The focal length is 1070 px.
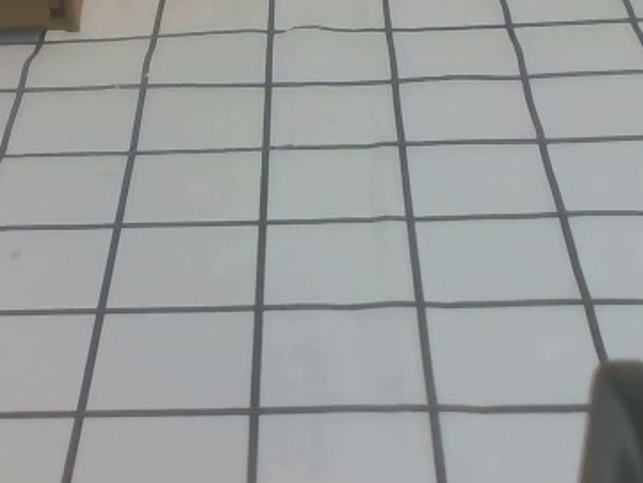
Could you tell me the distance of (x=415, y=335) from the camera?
310mm

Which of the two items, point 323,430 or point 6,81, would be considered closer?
point 323,430

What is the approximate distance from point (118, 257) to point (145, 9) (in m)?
0.156

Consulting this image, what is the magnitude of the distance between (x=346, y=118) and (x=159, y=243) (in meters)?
0.089

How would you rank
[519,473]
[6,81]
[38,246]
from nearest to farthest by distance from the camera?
[519,473], [38,246], [6,81]

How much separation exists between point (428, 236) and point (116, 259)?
0.324ft

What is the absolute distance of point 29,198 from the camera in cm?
36.1

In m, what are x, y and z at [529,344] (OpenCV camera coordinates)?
(0.058, 0.029, 0.307)

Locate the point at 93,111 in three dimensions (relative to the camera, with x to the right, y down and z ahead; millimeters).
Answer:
(-85, -49, 399)

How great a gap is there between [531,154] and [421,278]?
0.073 meters

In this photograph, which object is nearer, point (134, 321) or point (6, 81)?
point (134, 321)

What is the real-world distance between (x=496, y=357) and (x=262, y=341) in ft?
0.215

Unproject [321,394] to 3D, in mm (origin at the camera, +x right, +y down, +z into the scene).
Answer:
(0, 42, 295)

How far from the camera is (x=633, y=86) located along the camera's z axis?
1.308ft

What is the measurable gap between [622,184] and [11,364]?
0.660ft

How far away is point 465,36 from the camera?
429mm

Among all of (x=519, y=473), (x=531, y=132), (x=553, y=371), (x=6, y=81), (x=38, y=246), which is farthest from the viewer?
(x=6, y=81)

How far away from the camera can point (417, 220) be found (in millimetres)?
348

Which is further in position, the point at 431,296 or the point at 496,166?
the point at 496,166

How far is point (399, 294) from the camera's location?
12.71 inches

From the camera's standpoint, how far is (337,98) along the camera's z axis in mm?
399

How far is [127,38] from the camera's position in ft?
1.432

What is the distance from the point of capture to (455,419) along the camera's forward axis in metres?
0.288
